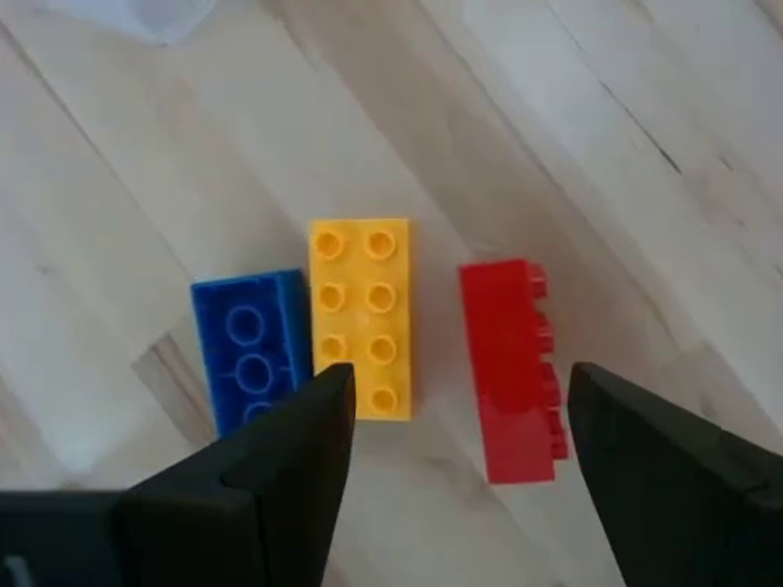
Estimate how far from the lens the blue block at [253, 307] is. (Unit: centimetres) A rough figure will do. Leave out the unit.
17
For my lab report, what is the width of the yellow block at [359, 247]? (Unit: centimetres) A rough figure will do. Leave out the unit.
3
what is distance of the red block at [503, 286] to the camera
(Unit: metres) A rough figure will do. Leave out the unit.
0.14
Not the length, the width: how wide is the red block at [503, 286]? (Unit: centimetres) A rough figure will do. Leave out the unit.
2
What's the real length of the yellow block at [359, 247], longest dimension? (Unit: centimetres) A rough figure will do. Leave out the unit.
6
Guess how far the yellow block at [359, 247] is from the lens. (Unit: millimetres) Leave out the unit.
162
